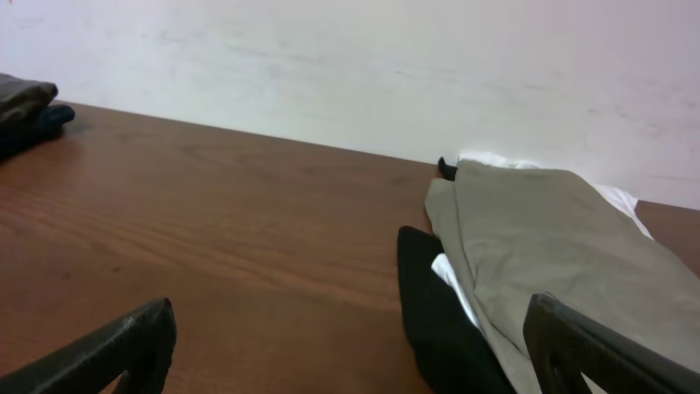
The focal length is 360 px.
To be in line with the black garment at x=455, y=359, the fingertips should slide 0.085 m right.
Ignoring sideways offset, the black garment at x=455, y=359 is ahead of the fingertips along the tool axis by 0.128 m.
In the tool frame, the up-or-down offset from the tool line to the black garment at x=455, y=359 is 0.161 m down.
